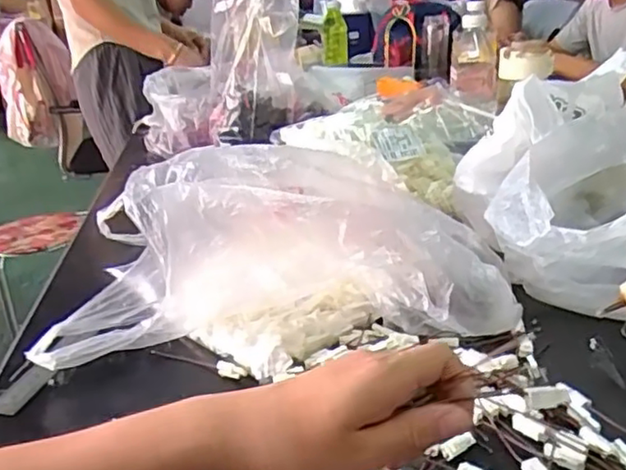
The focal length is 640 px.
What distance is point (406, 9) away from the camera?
190.8 cm

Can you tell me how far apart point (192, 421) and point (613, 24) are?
214.3 centimetres

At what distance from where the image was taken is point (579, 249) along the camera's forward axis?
22.38 inches

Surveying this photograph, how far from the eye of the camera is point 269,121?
94.6 centimetres

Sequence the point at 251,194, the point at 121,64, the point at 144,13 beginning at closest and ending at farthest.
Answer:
the point at 251,194 < the point at 121,64 < the point at 144,13

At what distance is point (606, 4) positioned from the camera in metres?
2.015

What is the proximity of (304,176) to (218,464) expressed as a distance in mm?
333

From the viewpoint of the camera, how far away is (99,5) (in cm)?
196.1

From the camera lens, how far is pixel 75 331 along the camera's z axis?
1.845 feet

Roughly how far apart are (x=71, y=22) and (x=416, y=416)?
203.7 centimetres

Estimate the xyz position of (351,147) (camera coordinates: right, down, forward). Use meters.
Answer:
(0.046, -0.104, 0.767)

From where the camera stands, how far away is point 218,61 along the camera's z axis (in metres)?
1.026

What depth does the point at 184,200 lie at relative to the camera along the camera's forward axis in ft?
1.779

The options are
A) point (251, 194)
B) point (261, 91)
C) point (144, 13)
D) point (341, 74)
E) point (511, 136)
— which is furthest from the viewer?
point (144, 13)

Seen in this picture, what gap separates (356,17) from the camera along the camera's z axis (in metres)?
2.351

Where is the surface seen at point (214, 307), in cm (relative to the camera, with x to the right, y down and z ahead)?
(-8.6, 6.4, 56.4)

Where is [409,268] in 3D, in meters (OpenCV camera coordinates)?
(0.082, 0.028, 0.544)

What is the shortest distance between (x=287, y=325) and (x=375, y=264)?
3.71 inches

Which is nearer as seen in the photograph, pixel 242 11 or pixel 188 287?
pixel 188 287

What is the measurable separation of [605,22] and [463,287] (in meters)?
1.865

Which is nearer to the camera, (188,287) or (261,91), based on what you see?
(188,287)

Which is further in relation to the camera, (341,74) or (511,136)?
(341,74)

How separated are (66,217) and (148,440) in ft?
6.420
